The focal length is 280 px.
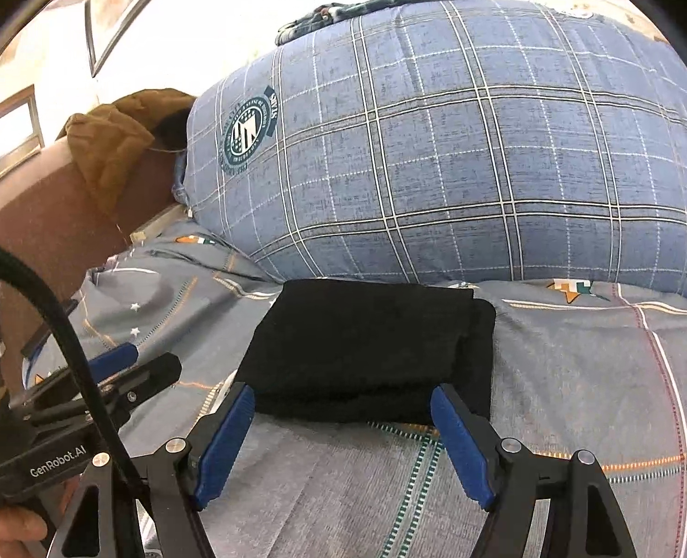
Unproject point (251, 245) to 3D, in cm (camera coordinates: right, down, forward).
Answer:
(-16.4, -6.2, 49.4)

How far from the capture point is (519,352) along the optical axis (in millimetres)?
211

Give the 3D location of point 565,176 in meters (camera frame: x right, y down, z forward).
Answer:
(0.271, -0.136, 0.256)

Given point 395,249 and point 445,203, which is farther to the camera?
point 395,249

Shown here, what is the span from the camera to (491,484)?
55 mm

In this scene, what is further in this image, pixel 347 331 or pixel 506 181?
pixel 506 181

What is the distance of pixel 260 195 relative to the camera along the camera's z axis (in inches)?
17.97

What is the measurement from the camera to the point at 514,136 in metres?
0.27

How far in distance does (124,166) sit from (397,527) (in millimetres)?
716

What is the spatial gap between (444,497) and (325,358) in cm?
13.4

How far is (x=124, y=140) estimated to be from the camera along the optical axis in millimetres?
423

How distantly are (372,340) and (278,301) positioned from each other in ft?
0.41

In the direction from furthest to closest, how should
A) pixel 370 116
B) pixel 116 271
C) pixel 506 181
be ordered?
pixel 116 271 → pixel 370 116 → pixel 506 181

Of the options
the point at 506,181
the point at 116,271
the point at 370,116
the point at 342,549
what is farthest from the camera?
the point at 116,271

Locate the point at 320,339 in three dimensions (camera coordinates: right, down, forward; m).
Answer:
(-0.019, 0.049, 0.228)

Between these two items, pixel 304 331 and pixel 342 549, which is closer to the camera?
pixel 342 549

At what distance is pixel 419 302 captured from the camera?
0.23 metres

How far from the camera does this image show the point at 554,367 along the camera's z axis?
0.601 ft

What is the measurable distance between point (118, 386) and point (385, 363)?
0.16 metres

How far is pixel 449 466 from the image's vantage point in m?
0.15

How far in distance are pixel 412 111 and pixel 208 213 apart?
42.1 cm

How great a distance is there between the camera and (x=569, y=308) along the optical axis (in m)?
0.24

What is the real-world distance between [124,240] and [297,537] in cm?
63.8
